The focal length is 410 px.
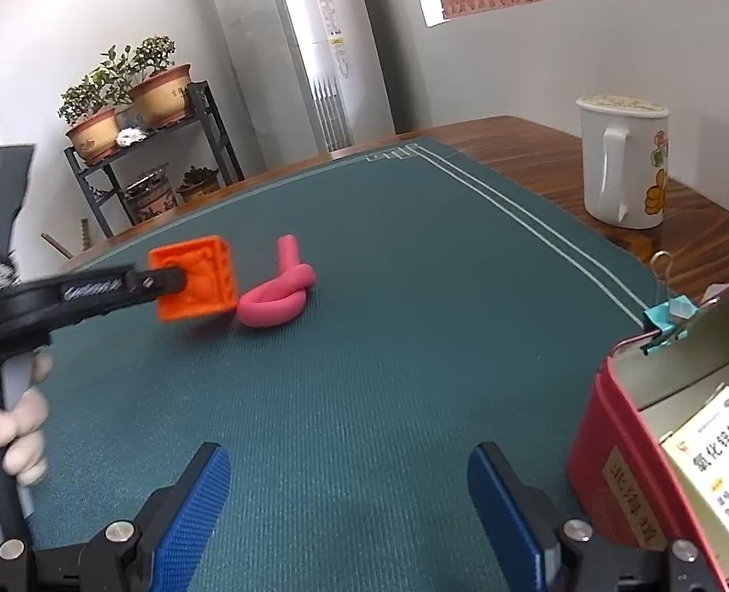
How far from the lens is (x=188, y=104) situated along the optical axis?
4.259 feet

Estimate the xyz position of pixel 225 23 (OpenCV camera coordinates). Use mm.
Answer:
(-501, -1049, 1223)

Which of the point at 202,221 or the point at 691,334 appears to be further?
the point at 202,221

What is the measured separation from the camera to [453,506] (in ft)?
0.475

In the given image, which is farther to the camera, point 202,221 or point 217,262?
point 202,221

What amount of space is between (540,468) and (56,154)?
86.51 inches

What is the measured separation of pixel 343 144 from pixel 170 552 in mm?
1354

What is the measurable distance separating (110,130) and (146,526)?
168.0 cm

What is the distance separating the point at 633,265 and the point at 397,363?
18.6cm

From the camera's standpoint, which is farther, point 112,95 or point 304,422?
point 112,95

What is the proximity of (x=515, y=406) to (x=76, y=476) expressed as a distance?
0.268 meters

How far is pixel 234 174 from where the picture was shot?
5.389 feet

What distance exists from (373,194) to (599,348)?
1.067 feet

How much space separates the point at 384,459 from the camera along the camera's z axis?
17.2 centimetres

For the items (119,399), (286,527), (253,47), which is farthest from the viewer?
(253,47)

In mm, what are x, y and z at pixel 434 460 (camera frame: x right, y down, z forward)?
(31, 71, 166)

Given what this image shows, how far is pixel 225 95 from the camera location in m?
1.549

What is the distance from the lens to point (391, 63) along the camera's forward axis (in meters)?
1.432

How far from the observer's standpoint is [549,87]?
1.858 ft

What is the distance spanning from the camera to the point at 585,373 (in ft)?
0.601

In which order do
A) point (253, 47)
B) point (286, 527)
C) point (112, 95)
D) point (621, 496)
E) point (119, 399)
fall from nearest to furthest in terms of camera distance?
1. point (621, 496)
2. point (286, 527)
3. point (119, 399)
4. point (253, 47)
5. point (112, 95)

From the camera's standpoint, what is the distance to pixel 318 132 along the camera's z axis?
1.245m

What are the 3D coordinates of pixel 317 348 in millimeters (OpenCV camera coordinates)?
(-29, 32, 251)
